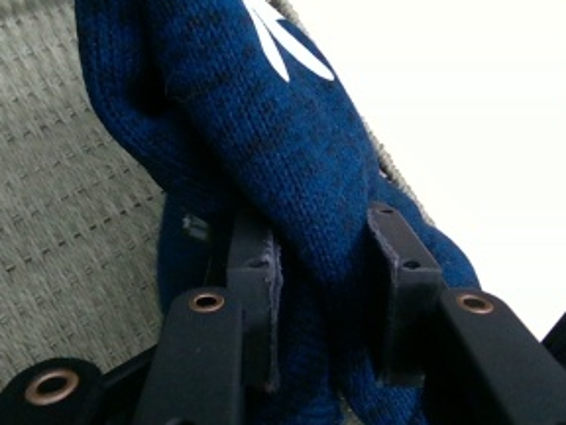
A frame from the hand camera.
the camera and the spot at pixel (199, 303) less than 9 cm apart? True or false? true
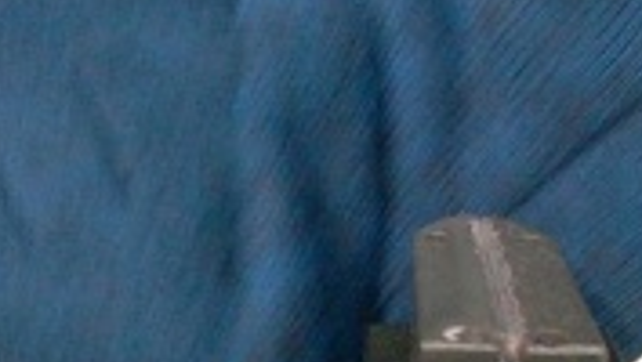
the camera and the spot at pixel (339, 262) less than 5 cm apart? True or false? false
